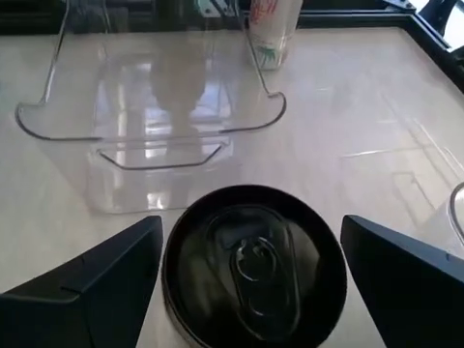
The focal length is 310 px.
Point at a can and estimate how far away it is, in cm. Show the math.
Pixel: (281, 19)
Opposite edges: (249, 34), (292, 34)
Apparent size = 292 - 249 = 43 px
Real size ~ 5.0 cm
Depth = focal length * real size / apparent size = 310 * 5.0 / 43 = 36.0 cm
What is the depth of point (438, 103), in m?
0.396
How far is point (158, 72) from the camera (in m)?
0.380
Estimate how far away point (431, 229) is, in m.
0.286
